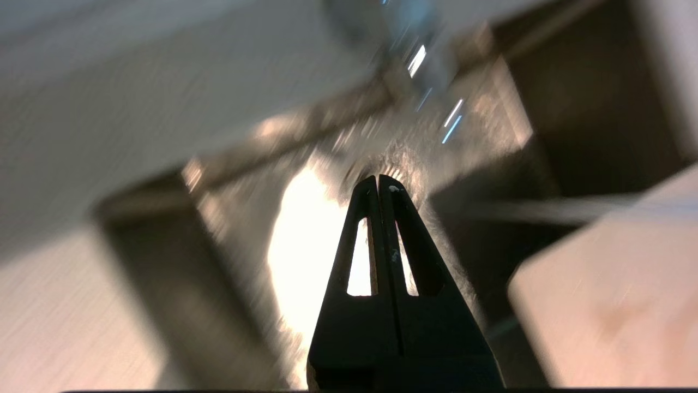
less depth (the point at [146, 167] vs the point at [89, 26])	the point at [89, 26]
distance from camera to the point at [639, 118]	35.2 centimetres
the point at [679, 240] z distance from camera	33.6 centimetres
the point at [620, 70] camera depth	34.8 centimetres
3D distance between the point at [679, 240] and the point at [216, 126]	44.1 centimetres
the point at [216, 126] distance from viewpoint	30.6 centimetres
